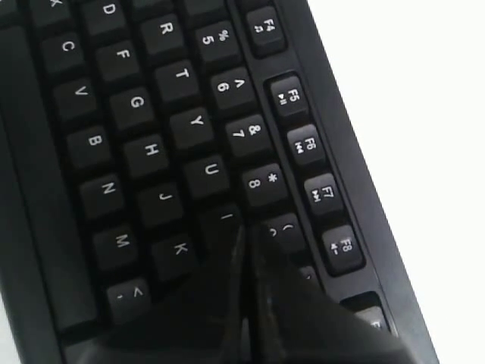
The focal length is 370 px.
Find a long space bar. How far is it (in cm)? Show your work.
Location: (49, 210)
Opposite edges: (20, 183), (61, 173)
Size in pixels = √((61 - 20)² + (183 - 173)²) = 42 px
True size ≈ 1.6 cm
Depth = focal length · true size / size in pixels = 370 · 1.6 / 42 = 14.1 cm
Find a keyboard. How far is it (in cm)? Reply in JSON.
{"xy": [169, 124], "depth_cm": 13.9}
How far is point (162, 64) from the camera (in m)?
0.144
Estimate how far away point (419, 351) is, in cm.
13.1
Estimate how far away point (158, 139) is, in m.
0.138
